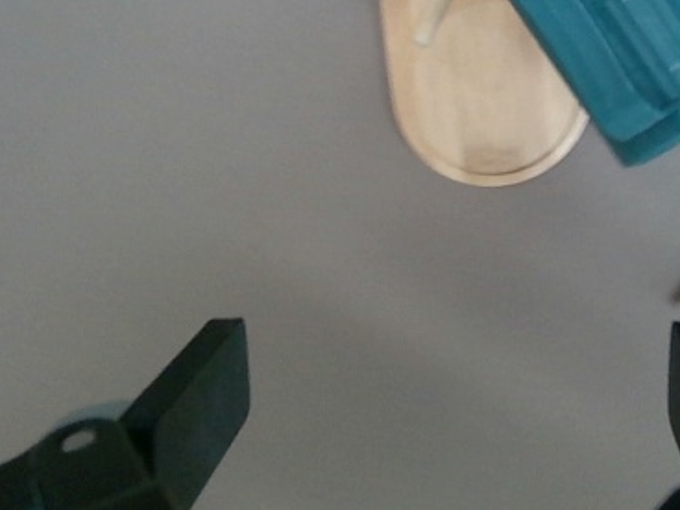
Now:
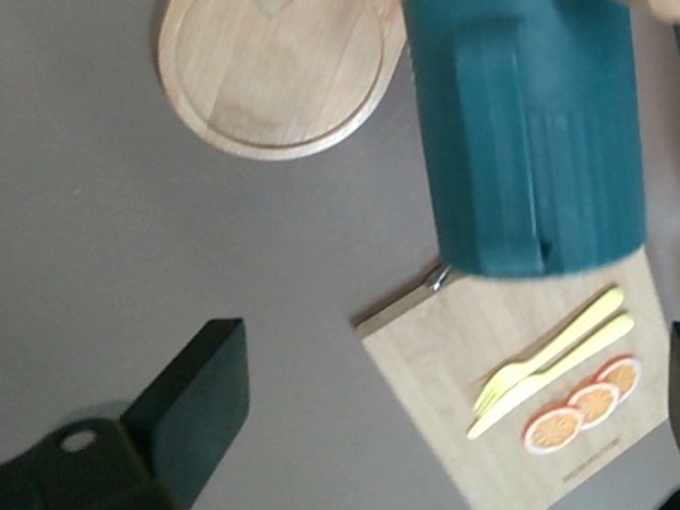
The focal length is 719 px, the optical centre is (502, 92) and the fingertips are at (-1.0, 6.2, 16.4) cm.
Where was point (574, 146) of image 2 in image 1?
[655, 7]
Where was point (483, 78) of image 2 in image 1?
out of view
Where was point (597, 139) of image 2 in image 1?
out of view
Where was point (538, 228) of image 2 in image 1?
[646, 87]
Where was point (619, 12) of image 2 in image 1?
out of view
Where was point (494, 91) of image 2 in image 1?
out of view
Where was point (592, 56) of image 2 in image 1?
out of view
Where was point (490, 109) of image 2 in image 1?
[552, 10]
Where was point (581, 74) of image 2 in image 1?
out of view
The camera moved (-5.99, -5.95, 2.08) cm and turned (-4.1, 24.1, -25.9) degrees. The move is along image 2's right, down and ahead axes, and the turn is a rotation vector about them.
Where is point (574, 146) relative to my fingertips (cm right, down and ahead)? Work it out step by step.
Same point in image 1: (655, 7)
Lens distortion: small
Without the rotation = (655, 7) rotated by (4.1, -24.1, 25.9) degrees = (392, -36)
Disparity in x = 392 - 574 = -182 px
Pixels from centre = 392 - 502 = -110 px
Depth = (focal length * move right - pixels from centre * move ahead) / disparity = (719 * (-5.99) - (-110) * 2.08) / (-182) = (-4306.81 - (-228.8)) / (-182) = -4078.01 / (-182) = 22.4 cm
Right of the camera = (x - centre x) * depth / focal length = (574 - 502) * 22.4 / 719 = 2.2 cm
Down from the camera = (y - centre y) * depth / focal length = (146 - 92) * 22.4 / 719 = 1.7 cm
From the fingertips = (right, down, depth) - fingertips = (2.2, 1.7, 22.4) - (-1.0, 6.2, 16.4) = (3.2, -4.5, 6.0) cm
Between the fingers? no
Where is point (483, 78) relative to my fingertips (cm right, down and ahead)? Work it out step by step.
Same point in image 1: out of view, so can't triangulate
Depth by eye ≈ 20.5 cm
Right of the camera = (x - centre x) * depth / focal length = (483 - 502) * 20.5 / 719 = -0.5 cm
Down from the camera = (y - centre y) * depth / focal length = (78 - 92) * 20.5 / 719 = -0.4 cm
From the fingertips = (right, down, depth) - fingertips = (-0.5, -0.4, 20.5) - (-1.0, 6.2, 16.4) = (0.5, -6.6, 4.1) cm
Between the fingers? no
